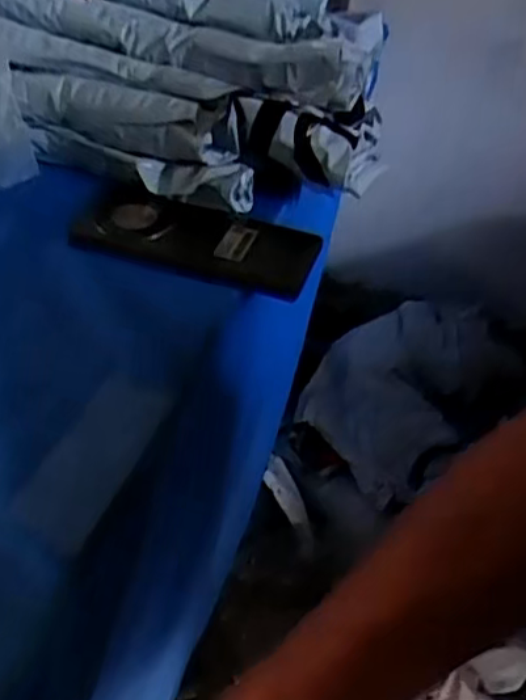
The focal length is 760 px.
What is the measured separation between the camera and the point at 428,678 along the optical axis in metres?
0.289

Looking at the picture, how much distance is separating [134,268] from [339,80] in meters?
0.181

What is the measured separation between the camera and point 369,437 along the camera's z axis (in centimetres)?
102.1

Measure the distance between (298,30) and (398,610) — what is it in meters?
0.462

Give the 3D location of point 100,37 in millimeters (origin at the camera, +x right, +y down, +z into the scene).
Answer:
(-119, -223, 578)

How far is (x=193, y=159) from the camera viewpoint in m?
0.542

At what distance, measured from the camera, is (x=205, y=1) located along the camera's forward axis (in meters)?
0.588

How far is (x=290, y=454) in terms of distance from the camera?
1.029m

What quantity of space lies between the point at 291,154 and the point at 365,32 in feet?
0.410

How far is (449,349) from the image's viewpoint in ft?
3.239

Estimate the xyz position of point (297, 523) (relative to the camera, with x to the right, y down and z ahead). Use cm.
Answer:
(4.6, 23.5, 100.9)

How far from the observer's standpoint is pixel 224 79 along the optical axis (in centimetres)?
55.5

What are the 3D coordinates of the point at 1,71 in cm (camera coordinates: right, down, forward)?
(-17.5, -18.4, 52.7)

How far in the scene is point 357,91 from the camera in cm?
55.1

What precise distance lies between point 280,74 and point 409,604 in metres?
0.376

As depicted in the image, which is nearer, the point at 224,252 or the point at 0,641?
the point at 0,641

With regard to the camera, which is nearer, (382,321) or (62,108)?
(62,108)

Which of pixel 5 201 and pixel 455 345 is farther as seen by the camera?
pixel 455 345

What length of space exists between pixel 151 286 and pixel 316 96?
17.1 centimetres

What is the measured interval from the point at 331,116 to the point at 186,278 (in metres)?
0.155

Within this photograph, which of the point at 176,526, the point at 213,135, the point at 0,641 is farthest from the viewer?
the point at 213,135

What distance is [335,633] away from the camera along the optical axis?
274 mm

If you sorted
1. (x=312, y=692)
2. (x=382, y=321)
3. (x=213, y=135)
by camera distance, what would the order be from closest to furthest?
(x=312, y=692) → (x=213, y=135) → (x=382, y=321)
